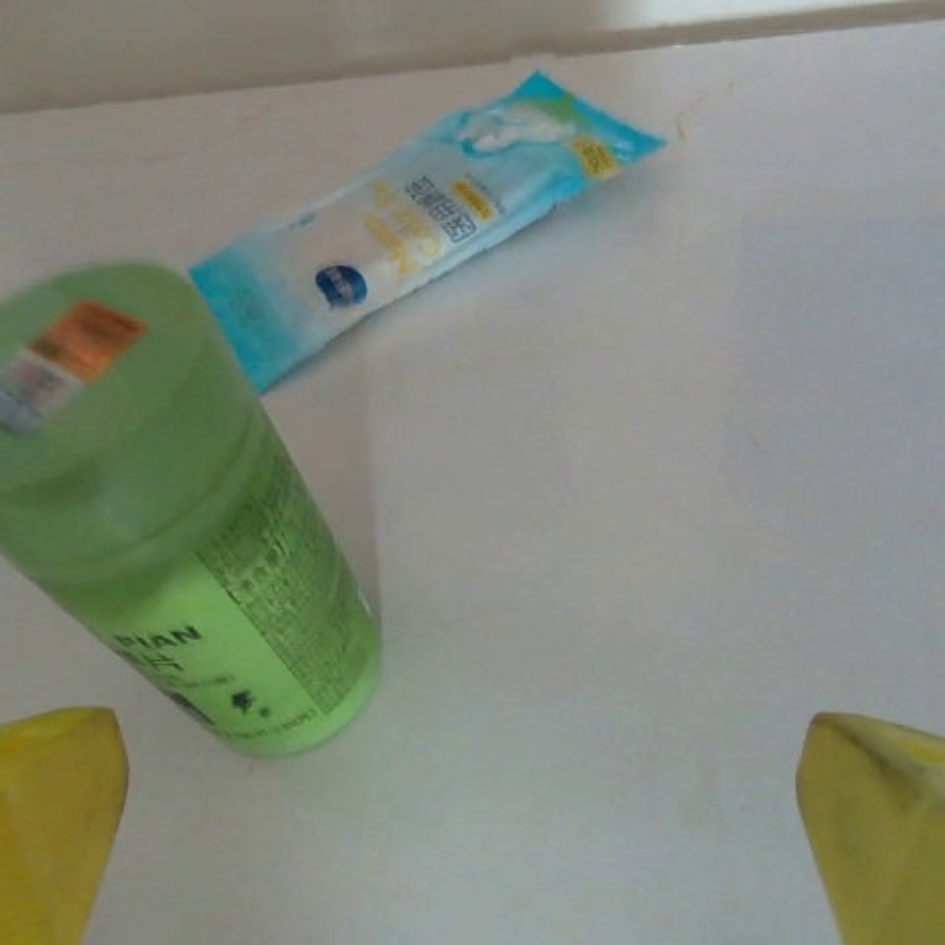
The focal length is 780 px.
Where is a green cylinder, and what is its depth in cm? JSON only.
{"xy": [91, 428], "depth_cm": 10.5}
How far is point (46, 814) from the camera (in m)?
0.079
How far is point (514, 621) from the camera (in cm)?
19.4
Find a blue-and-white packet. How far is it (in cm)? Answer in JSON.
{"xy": [288, 286], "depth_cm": 28.8}
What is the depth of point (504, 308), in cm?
26.8
